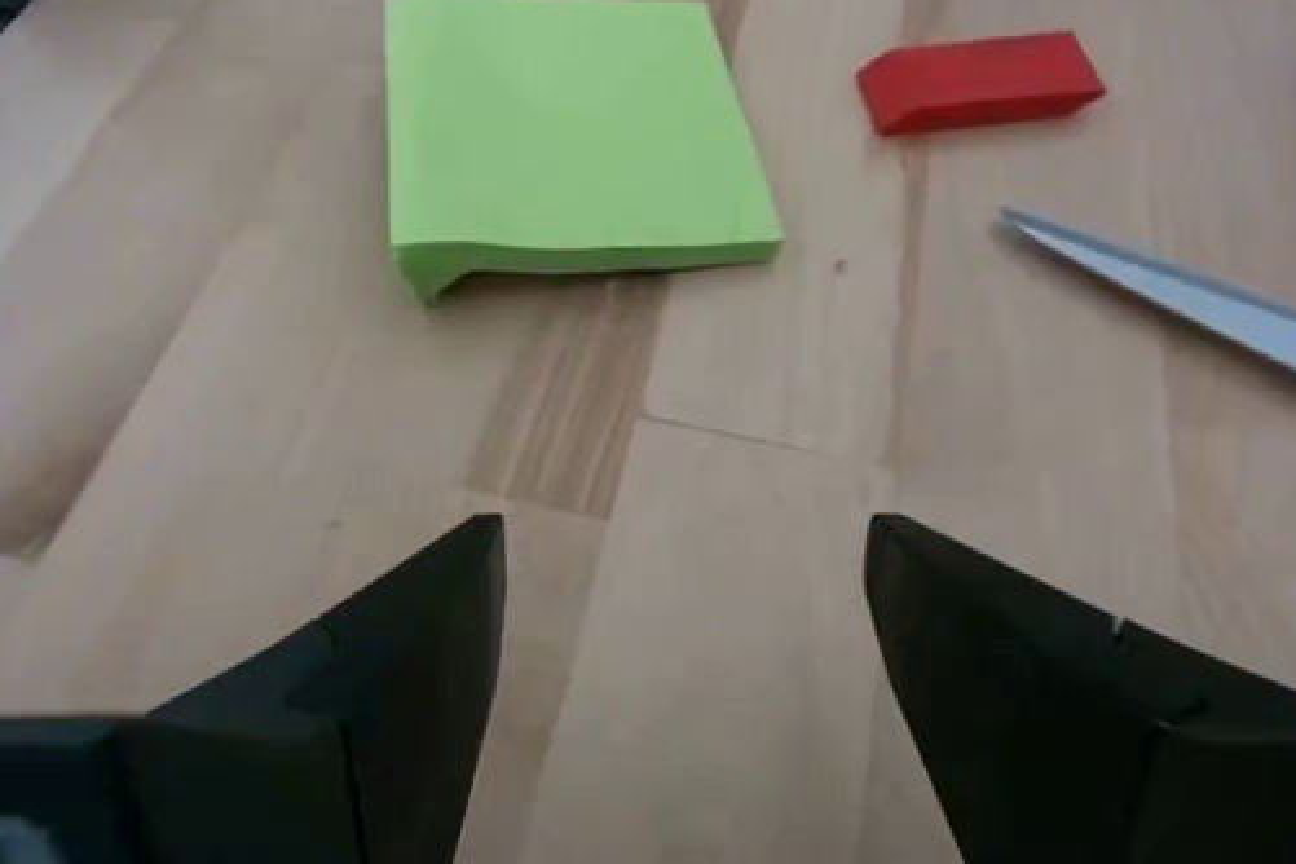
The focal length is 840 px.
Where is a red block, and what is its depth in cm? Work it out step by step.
Position in the image: (948, 86)
Edges: (866, 94), (1095, 71)
Apparent size = √((1095 − 866)² + (94 − 71)²) = 230 px
Physical size ≈ 5.0 cm
Depth = focal length × physical size ÷ apparent size = 840 × 5.0 ÷ 230 = 18.3 cm
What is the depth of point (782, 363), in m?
0.16
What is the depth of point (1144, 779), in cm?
5.9
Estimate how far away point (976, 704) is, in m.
0.08
